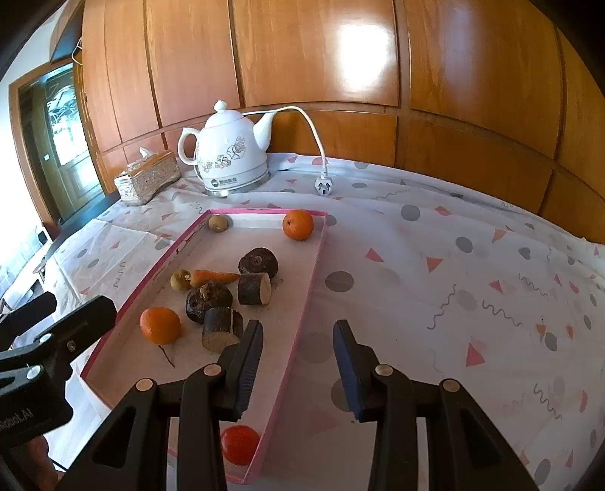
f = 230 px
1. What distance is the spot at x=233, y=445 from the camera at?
It's roughly 0.11 m from the lens.
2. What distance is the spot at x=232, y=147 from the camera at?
It's roughly 0.39 m from the lens.
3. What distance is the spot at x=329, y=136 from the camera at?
It's roughly 0.46 m from the lens.
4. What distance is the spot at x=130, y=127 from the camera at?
It's roughly 0.67 m from the lens.
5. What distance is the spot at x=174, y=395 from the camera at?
It's roughly 0.06 m from the lens.
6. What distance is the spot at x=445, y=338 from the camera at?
It's roughly 0.18 m from the lens.
